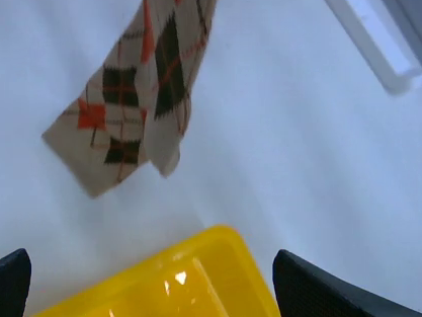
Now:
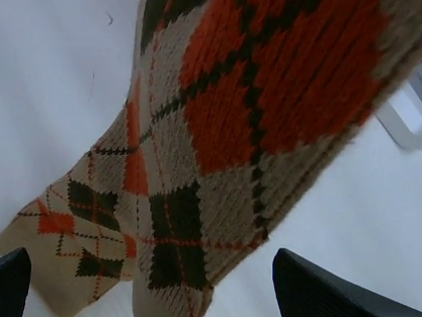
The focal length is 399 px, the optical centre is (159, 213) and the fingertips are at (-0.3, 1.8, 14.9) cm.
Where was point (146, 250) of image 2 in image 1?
[153, 96]
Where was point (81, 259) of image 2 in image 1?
[109, 151]
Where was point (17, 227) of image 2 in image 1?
[62, 123]
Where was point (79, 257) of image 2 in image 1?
[107, 149]
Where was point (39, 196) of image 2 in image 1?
[80, 95]
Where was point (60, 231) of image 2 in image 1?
[94, 125]
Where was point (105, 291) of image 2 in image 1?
[126, 176]
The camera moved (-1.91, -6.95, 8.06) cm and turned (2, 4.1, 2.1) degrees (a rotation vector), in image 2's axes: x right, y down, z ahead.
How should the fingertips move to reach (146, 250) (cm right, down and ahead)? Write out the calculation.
Same point in image 1: (153, 96)
Lens distortion: small
With the camera's turn undone = (153, 96) rotated by (-2, -4.1, -2.1) degrees = (121, 111)
Shift in y = 111 - 250 = -139 px
Pixels from centre = 111 - 213 = -102 px
Depth = (focal length · move down - pixels from centre · move ahead) / shift = (399 · (-6.95) - (-102) · 8.06) / (-139) = (-2773.05 - (-822.12)) / (-139) = -1950.93 / (-139) = 14.0 cm
Right of the camera = (x - centre x) · depth / focal length = (146 - 159) · 14.0 / 399 = -0.5 cm
Down from the camera = (y - centre y) · depth / focal length = (250 - 213) · 14.0 / 399 = 1.3 cm
From the fingertips = (right, down, depth) - fingertips = (-0.5, 1.3, 14.0) - (-0.3, 1.8, 14.9) = (-0.2, -0.5, -0.9) cm
Between the fingers? maybe
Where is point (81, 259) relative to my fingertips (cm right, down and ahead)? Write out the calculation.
Same point in image 1: (109, 151)
Lens distortion: small
With the camera's turn undone = (109, 151) rotated by (-2, -4.1, -2.1) degrees = (78, 167)
Shift in y = 167 - 259 = -92 px
Pixels from centre = 167 - 213 = -46 px
Depth = (focal length · move down - pixels from centre · move ahead) / shift = (399 · (-6.95) - (-46) · 8.06) / (-92) = (-2773.05 - (-370.76)) / (-92) = -2402.29 / (-92) = 26.1 cm
Right of the camera = (x - centre x) · depth / focal length = (81 - 159) · 26.1 / 399 = -5.1 cm
Down from the camera = (y - centre y) · depth / focal length = (259 - 213) · 26.1 / 399 = 3.0 cm
From the fingertips = (right, down, depth) - fingertips = (-5.1, 3.0, 26.1) - (-0.3, 1.8, 14.9) = (-4.8, 1.2, 11.2) cm
Between the fingers? no
